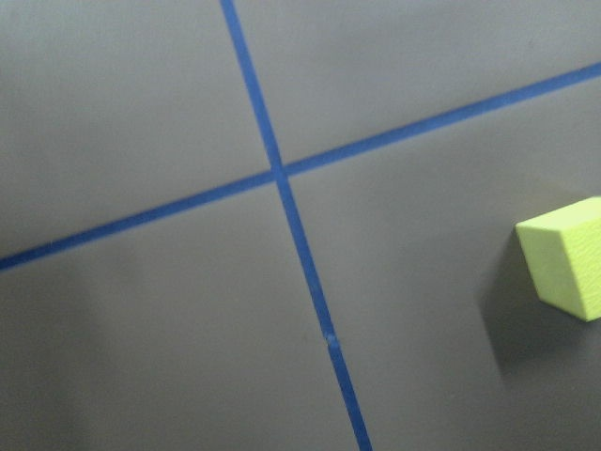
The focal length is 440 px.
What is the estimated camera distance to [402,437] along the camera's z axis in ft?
1.129

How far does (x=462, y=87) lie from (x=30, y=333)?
0.391m

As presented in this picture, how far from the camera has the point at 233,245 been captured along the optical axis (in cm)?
34.2

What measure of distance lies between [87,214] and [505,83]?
1.103ft

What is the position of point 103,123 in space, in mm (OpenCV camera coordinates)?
(-154, -82, 341)

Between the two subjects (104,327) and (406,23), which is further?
(104,327)

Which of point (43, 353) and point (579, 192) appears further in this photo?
point (43, 353)

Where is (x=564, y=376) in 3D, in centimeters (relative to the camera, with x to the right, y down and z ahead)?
(20.4, 11.4, 33.6)

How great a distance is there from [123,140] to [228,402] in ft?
0.732

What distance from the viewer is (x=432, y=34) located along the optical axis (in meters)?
0.325

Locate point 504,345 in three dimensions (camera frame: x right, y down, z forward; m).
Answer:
(0.157, 0.090, 0.336)

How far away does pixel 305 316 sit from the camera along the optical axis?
34.2 centimetres

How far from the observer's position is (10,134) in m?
0.345

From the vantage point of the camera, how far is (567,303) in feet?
0.951

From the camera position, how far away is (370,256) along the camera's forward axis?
0.337m

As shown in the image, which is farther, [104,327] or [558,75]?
[104,327]

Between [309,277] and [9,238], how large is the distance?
0.796 feet

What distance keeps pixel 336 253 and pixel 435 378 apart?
124mm

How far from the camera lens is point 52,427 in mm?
358

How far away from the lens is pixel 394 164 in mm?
332

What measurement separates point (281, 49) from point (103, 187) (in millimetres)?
175
